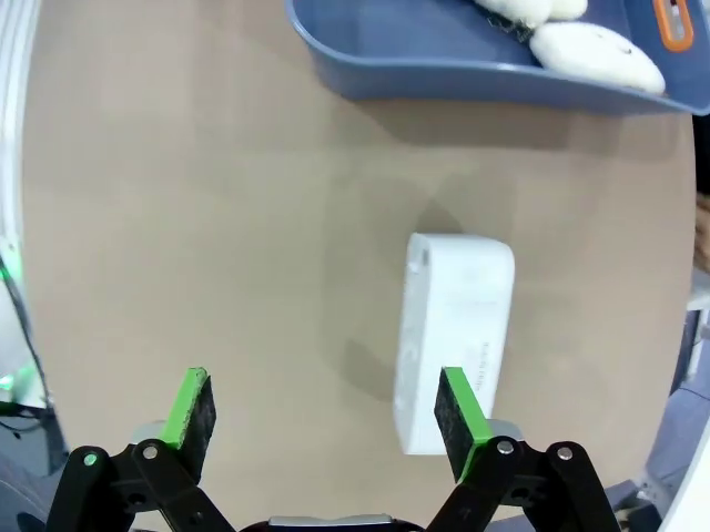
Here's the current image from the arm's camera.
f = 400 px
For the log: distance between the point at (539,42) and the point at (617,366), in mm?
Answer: 262
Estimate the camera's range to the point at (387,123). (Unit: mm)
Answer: 246
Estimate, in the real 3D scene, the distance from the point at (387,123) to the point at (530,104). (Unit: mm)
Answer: 100
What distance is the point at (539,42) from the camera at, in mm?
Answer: 202
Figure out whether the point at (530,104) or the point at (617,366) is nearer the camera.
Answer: point at (530,104)
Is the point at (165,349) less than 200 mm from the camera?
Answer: no
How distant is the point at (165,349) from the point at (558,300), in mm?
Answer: 290
